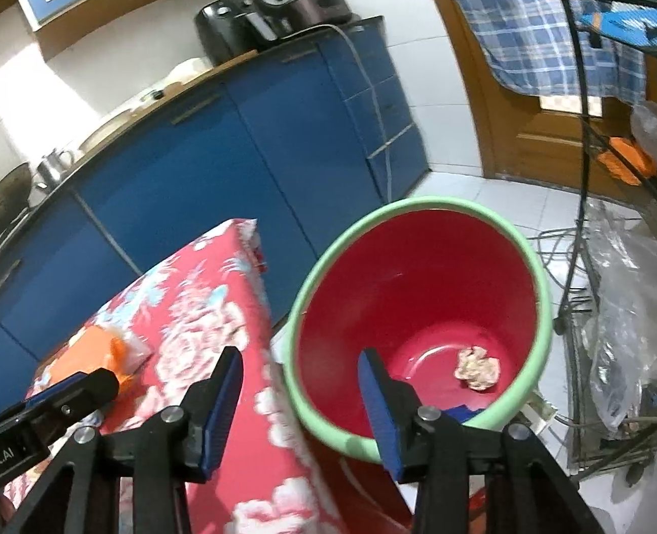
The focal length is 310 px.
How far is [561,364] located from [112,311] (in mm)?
975

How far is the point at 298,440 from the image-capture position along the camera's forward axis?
0.185 m

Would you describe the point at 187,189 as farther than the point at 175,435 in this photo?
Yes

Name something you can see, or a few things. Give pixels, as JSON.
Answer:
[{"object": "tiled wall", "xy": [18, 92]}]

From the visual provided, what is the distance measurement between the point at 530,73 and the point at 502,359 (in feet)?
3.253

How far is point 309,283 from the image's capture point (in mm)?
332

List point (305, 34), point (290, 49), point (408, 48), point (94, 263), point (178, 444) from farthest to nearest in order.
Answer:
1. point (408, 48)
2. point (305, 34)
3. point (290, 49)
4. point (94, 263)
5. point (178, 444)

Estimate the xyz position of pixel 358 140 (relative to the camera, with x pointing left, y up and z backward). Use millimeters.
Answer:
(-114, 463, -1071)

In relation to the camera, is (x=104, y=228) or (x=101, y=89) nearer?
(x=104, y=228)

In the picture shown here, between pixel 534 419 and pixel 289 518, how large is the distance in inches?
14.38

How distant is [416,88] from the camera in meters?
1.146

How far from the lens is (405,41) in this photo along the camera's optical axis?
3.273ft

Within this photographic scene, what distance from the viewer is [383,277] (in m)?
0.377

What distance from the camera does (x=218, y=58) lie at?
885 mm

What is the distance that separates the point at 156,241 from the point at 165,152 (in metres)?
0.226

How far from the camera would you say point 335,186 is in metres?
1.052

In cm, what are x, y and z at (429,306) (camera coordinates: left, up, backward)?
(-14.3, -5.4, -41.9)

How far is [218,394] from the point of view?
84 millimetres
